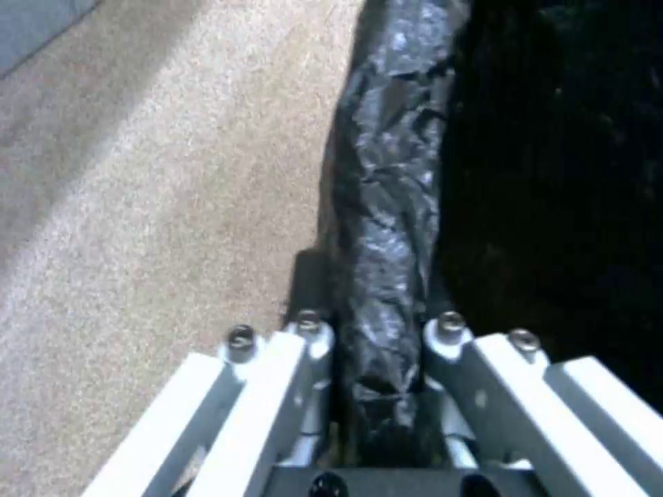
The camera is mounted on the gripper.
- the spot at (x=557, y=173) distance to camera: 198 millimeters
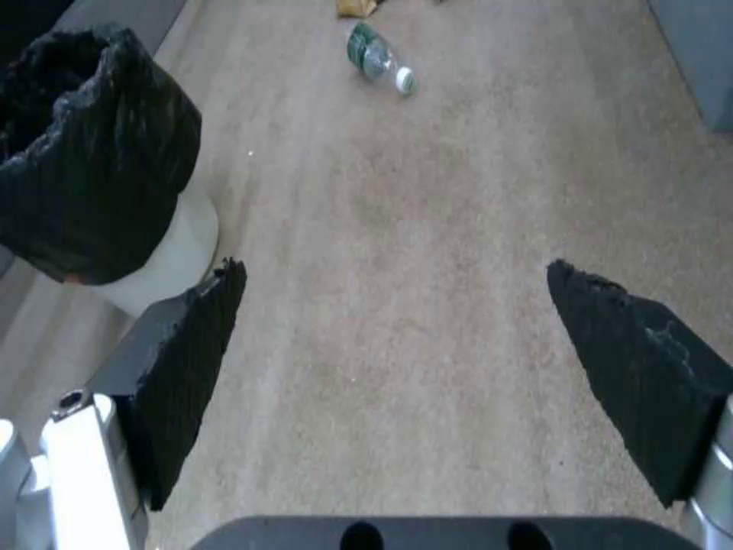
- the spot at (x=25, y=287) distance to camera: 797 millimeters
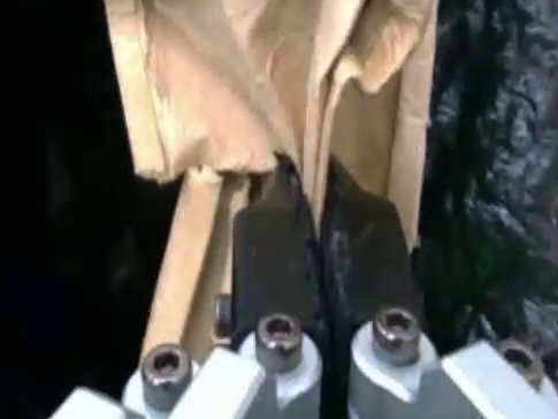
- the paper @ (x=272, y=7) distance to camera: 131 millimeters
